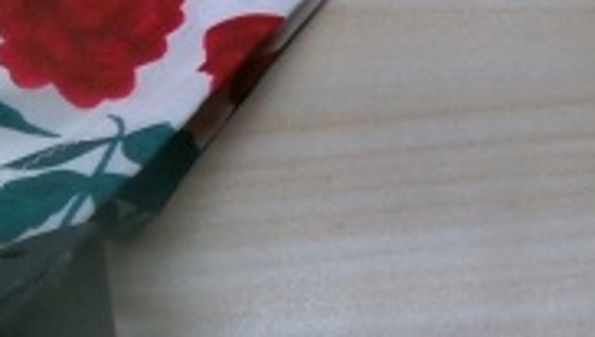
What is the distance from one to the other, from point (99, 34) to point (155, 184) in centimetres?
2.7

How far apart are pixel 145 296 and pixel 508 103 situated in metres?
0.06

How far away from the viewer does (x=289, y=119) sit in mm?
118

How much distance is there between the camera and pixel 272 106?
0.392 feet

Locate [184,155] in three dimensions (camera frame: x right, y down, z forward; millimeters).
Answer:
(-17, -2, 115)

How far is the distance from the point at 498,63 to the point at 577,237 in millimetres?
34

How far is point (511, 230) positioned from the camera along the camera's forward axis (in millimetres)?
103

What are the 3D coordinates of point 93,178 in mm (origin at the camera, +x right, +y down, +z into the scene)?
(-28, 2, 103)

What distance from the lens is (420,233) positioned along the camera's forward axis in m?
0.10

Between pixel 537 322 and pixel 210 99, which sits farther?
pixel 210 99

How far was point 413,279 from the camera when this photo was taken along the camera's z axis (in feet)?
0.33

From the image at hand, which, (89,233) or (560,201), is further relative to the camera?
(560,201)

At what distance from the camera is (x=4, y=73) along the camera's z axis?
0.12 meters

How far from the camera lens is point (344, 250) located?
0.10 m

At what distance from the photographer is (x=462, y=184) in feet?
0.35

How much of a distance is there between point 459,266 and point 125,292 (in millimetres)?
49

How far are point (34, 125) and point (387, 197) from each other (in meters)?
0.05

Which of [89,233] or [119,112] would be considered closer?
[89,233]

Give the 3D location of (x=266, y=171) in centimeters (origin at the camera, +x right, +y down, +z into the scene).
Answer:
(-0.5, 0.1, 11.3)

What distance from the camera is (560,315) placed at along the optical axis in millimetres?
96
